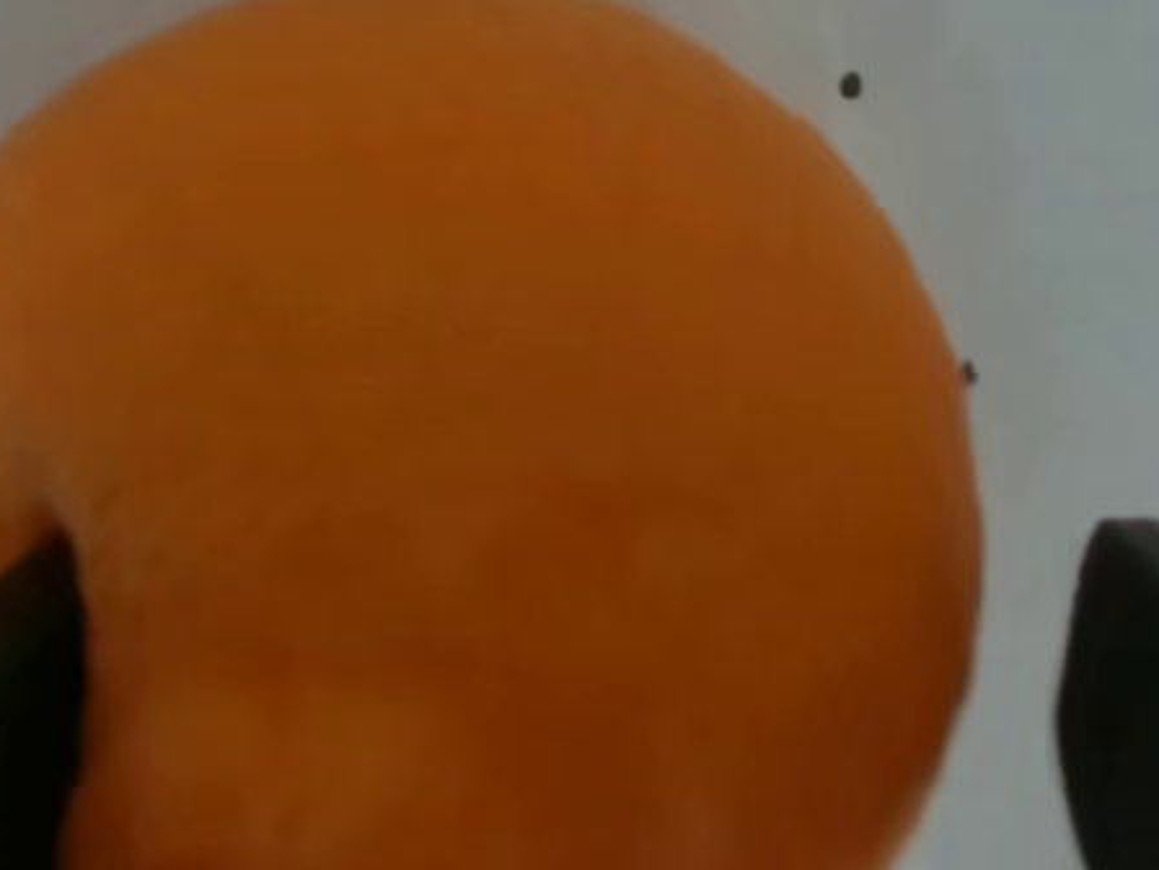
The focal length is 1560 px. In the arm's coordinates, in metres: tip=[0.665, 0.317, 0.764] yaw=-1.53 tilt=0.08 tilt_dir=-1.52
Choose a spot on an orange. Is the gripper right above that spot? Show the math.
Orange: at (472, 384)
Going straight down, the gripper lands at: (571, 448)
Offset right in the image: about -0.011 m
Offset up in the image: about 0.029 m
Image right, in the arm's axes = (cos(yaw), sin(yaw)) = (cos(-1.53), sin(-1.53)) = (0.041, -0.999)
Image up, in the arm's axes = (-sin(yaw), cos(yaw)) = (0.999, 0.041)
Move = offset right * image right + offset up * image up = -0.011 * (0.041, -0.999) + 0.029 * (0.999, 0.041) = (0.029, 0.012) m
New position = tip + move = (0.665, 0.317) + (0.029, 0.012) = (0.694, 0.329) m
Distance to move = sqrt(0.029^2 + 0.012^2) = 0.031 m
Lined up (within 0.02 m)? 0.031 >= 0.02, so no
